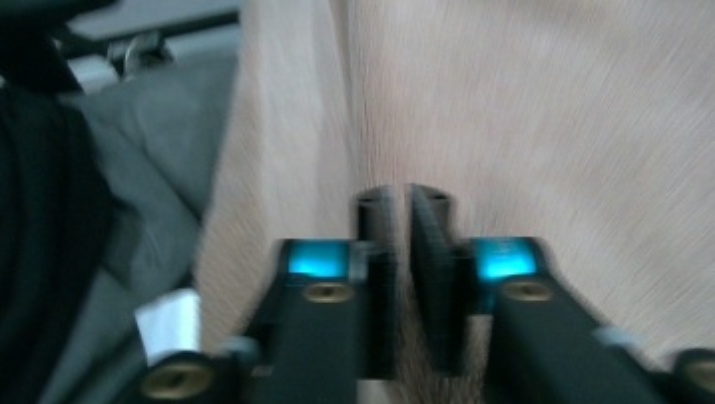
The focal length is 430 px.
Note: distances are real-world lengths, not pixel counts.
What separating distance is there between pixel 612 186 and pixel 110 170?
1.014ft

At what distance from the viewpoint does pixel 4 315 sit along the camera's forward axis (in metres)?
0.23

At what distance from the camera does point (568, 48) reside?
0.736 feet

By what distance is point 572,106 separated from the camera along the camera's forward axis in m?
0.21

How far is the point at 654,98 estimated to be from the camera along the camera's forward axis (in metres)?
0.20

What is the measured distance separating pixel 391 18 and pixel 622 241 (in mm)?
161

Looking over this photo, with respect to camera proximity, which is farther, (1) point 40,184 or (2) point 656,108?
(1) point 40,184

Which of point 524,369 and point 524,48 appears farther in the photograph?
point 524,48

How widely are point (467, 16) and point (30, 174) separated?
10.69 inches

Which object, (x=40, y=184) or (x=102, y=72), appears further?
(x=102, y=72)

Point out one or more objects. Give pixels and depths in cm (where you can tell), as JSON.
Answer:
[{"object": "white tag", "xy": [166, 327]}, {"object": "towel", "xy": [578, 96], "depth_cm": 21.1}]

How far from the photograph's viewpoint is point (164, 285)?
273 mm

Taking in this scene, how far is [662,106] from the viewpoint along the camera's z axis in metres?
0.20

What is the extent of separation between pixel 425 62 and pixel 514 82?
0.05 metres

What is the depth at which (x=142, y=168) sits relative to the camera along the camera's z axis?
1.025ft

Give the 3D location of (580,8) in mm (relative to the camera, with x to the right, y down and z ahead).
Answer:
(119, -103, 232)

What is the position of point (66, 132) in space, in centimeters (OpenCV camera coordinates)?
(-19.7, -4.7, 29.0)

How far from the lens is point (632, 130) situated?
199mm
